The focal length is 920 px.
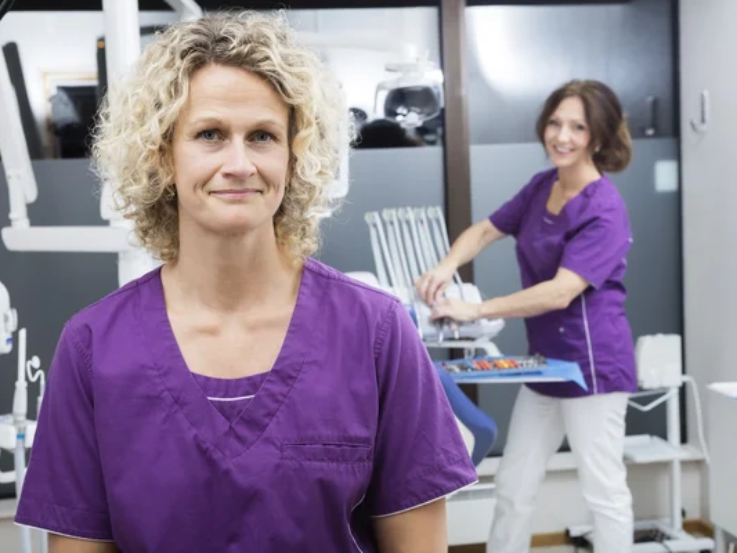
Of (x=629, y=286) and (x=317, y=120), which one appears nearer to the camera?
(x=317, y=120)

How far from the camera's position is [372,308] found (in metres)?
1.07

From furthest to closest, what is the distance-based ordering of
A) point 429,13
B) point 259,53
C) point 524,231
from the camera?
point 429,13 → point 524,231 → point 259,53

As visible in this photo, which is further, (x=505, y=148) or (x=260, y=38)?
(x=505, y=148)

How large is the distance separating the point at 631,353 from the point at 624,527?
0.42 metres

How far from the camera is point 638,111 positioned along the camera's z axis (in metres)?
2.99

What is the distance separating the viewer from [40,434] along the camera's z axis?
3.42ft

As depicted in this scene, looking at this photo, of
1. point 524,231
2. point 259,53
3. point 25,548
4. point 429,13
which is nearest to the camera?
point 259,53

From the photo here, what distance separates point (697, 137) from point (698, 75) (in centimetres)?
19

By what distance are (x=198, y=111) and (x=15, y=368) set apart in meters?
1.97

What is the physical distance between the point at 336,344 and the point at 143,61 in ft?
1.29

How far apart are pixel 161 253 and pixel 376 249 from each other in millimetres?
1289

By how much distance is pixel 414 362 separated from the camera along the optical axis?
1060mm

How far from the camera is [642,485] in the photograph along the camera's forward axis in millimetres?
2971

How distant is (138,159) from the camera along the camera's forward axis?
103 centimetres

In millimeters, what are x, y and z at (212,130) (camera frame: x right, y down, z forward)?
(-169, -158, 993)

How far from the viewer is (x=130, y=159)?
41.2 inches

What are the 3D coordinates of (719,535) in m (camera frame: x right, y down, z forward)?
(0.89, 0.66, 2.34)

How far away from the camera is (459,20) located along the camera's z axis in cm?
280

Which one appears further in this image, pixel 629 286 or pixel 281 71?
pixel 629 286

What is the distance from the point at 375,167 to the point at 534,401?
930 millimetres

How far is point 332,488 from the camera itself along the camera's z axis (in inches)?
39.5

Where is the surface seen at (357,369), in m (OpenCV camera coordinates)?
(-0.01, 0.11, 1.04)
